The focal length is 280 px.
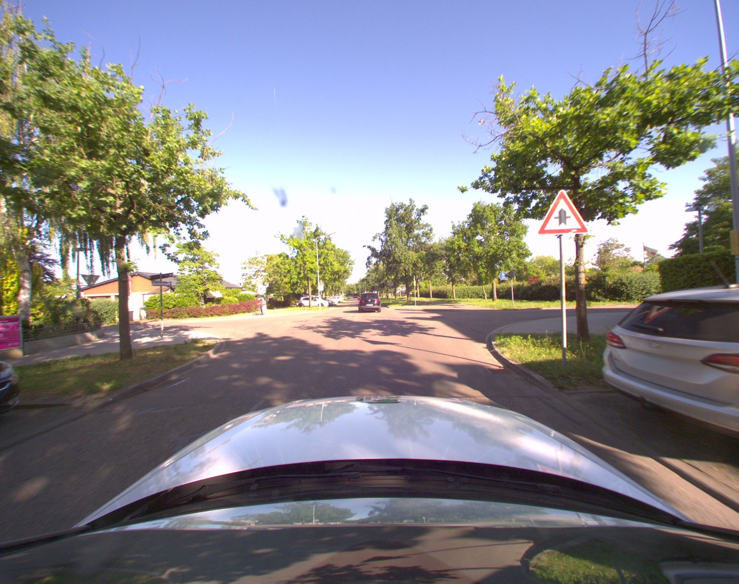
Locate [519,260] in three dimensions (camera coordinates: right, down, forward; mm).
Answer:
(13140, -2663, 25036)

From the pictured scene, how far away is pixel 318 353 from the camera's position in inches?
282

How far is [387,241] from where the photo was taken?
103 ft

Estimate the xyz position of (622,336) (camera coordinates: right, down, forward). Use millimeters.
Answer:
(2750, 504, 3071)

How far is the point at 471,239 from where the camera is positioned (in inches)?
1016

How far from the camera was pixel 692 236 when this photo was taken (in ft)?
69.9

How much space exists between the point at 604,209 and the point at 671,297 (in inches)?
182

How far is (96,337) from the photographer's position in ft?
38.5

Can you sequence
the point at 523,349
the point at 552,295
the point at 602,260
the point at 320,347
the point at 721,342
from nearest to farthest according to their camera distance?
the point at 721,342 → the point at 523,349 → the point at 320,347 → the point at 602,260 → the point at 552,295

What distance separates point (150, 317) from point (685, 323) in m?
33.1

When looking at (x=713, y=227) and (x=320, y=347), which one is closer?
(x=320, y=347)

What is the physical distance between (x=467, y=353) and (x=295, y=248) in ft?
105

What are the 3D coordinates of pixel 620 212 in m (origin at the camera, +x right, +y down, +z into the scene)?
(5.92, -1.86, 6.67)

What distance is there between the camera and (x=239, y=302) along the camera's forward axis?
109 ft

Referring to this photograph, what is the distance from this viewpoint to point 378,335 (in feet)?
31.2

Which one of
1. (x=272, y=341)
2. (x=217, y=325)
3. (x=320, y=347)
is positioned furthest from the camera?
(x=217, y=325)

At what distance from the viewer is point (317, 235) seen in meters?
33.9

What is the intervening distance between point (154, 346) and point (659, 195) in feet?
47.7

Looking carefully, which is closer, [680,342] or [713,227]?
[680,342]

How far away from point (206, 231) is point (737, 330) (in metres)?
11.9

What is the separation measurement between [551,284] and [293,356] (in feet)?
94.3

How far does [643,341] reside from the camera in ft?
9.25
